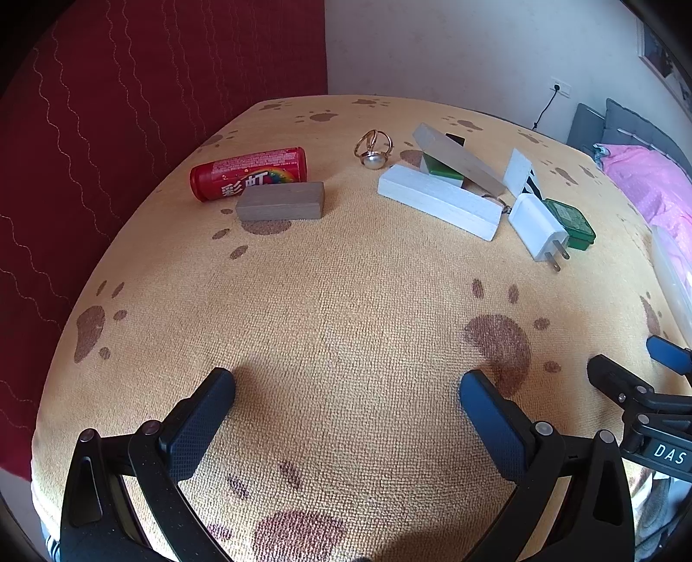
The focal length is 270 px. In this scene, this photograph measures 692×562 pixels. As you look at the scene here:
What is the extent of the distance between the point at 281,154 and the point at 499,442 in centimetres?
20.4

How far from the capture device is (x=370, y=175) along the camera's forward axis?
207 mm

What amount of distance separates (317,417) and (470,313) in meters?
0.09

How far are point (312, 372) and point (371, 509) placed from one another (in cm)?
6.5

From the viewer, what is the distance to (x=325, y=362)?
11.5 centimetres

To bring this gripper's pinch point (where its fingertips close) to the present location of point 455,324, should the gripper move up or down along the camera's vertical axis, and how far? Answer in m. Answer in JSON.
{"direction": "up", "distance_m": 0.019}

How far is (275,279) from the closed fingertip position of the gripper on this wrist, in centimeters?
5.9

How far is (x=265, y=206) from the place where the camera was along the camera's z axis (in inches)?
6.44

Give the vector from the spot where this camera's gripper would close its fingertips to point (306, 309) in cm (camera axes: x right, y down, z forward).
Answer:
(-2.0, -2.7, 0.0)

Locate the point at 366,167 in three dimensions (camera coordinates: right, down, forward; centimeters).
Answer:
(1.8, -11.0, 21.3)

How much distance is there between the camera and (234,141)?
0.27m

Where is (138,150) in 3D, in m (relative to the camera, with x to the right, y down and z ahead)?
(-0.221, -0.153, 0.186)

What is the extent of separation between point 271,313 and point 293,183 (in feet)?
0.32

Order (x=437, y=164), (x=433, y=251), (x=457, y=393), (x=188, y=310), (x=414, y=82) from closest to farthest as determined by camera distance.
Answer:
1. (x=457, y=393)
2. (x=188, y=310)
3. (x=433, y=251)
4. (x=437, y=164)
5. (x=414, y=82)

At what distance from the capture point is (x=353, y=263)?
148 mm

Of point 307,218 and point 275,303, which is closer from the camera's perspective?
point 275,303

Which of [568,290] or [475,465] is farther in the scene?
[568,290]

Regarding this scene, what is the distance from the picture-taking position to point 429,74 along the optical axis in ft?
3.41

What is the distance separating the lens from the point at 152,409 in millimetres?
96

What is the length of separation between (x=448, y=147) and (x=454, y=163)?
1.6 centimetres

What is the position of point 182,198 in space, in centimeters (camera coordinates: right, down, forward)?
(-15.0, -8.8, 19.9)

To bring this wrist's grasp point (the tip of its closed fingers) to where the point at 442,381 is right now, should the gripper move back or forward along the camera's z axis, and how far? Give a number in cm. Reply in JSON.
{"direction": "back", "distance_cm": 2.1}

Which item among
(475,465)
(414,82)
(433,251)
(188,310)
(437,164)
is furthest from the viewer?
(414,82)

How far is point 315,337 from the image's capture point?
12.2 cm

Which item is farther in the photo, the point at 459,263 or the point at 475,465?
the point at 459,263

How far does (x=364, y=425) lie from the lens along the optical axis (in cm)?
9.9

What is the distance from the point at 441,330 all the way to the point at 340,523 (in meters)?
0.10
